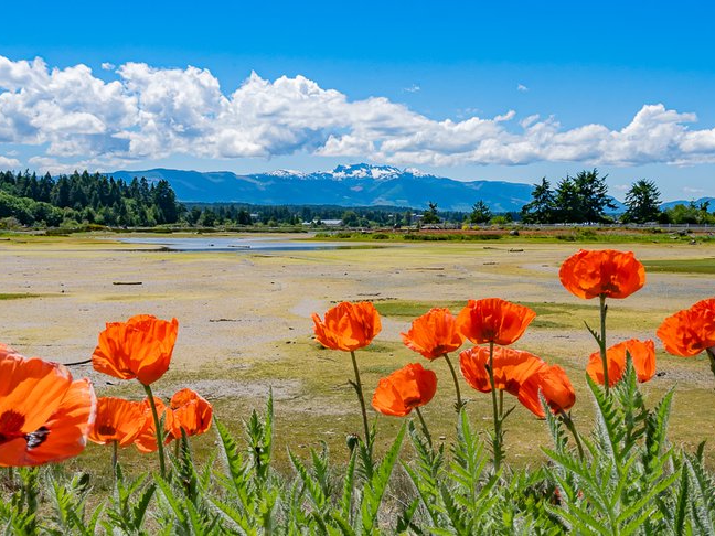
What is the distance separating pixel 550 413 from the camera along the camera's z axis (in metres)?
1.20

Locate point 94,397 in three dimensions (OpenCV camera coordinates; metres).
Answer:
(-0.34, 0.17, 0.94)

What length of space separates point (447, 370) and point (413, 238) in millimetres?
66907

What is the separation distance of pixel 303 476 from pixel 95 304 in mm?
16030

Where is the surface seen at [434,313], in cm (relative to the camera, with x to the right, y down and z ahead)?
(24, 14, 231)

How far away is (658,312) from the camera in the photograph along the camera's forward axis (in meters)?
14.5

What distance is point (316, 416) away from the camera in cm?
649

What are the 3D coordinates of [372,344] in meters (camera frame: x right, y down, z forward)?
(0.22, 1.12, 10.65)

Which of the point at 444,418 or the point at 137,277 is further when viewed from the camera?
the point at 137,277

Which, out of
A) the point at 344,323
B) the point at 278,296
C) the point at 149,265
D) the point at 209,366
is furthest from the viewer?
the point at 149,265

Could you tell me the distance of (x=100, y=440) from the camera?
6.39 ft

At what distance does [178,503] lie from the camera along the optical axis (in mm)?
1129

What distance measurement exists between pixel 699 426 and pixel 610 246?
54.9m

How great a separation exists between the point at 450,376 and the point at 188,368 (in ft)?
10.2

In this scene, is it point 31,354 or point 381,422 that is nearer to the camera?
point 381,422

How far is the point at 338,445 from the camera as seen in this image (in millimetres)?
5555

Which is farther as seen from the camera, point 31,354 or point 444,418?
point 31,354

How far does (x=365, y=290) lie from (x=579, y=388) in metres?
12.6

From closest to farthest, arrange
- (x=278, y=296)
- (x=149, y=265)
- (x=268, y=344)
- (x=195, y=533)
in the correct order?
(x=195, y=533) → (x=268, y=344) → (x=278, y=296) → (x=149, y=265)

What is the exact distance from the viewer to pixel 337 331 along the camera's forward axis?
7.29ft

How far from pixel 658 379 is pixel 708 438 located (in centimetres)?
249

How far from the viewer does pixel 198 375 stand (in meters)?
8.32

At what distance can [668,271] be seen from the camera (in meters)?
27.0
